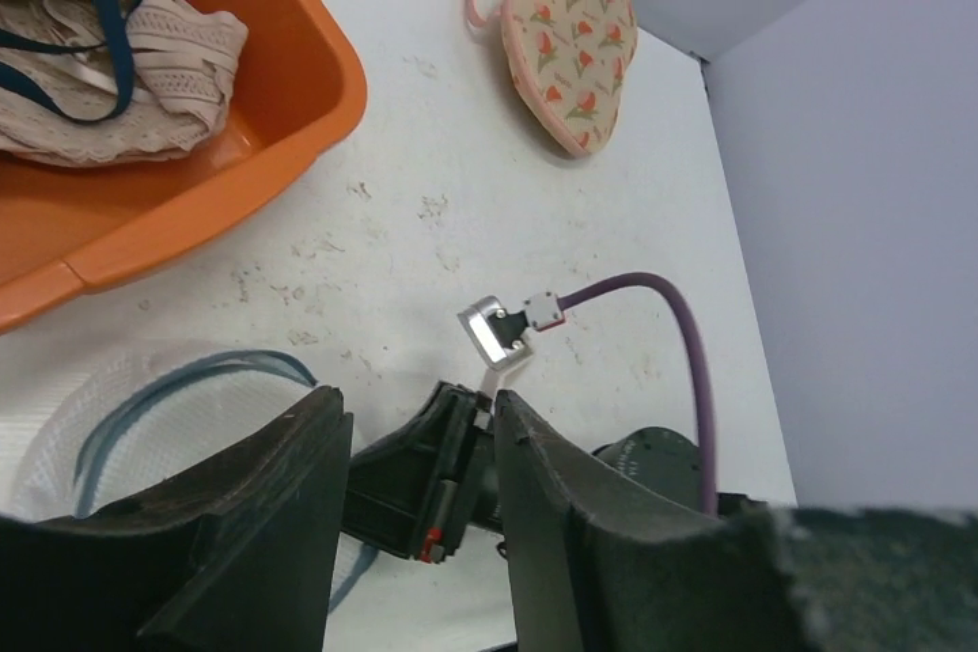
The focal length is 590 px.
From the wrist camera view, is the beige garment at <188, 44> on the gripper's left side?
yes
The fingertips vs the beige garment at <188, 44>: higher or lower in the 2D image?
lower
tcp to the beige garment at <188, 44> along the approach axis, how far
roughly 250mm
